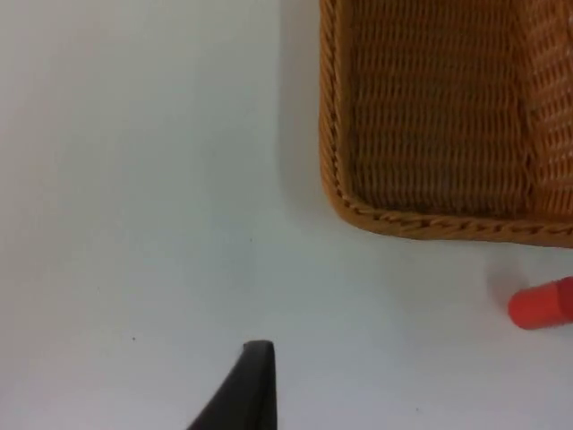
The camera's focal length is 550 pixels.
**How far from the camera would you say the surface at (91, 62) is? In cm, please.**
42

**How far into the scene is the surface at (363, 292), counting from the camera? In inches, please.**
15

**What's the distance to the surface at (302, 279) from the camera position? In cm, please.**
39

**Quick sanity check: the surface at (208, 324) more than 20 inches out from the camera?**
Nope.

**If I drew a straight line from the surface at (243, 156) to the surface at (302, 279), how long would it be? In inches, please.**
4

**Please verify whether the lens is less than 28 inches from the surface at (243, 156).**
Yep.

